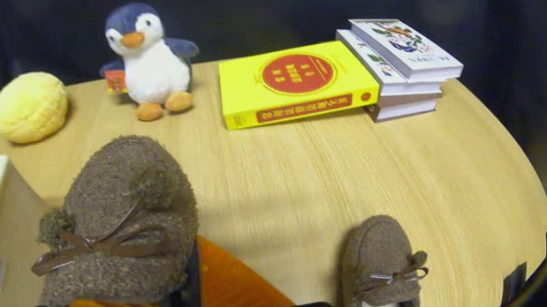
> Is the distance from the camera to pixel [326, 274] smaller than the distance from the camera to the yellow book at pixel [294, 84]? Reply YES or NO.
YES
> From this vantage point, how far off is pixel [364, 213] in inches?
14.1
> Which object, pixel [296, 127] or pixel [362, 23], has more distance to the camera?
pixel [362, 23]
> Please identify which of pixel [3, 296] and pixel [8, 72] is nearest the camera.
pixel [3, 296]
